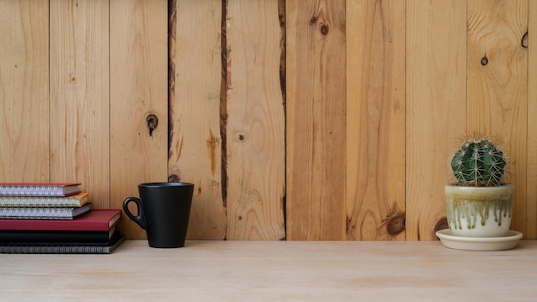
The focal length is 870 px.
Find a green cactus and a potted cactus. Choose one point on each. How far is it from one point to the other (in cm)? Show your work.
Green cactus: at (479, 164), depth ~ 140.5 cm
Potted cactus: at (479, 191), depth ~ 140.0 cm
Difference across the image ~ 4.4 cm
Depth difference = 140.5 - 140.0 = 0.5 cm
Distance = sqrt(difference across the image**2 + depth difference**2) = sqrt(4.4**2 + 0.5**2) = 4.4 cm
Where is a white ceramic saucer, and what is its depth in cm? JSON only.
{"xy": [479, 241], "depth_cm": 140.1}
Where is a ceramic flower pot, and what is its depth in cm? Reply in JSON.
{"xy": [479, 210], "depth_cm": 140.2}
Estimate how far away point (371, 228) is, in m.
1.52
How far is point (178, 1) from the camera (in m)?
1.52
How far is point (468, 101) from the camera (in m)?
1.52
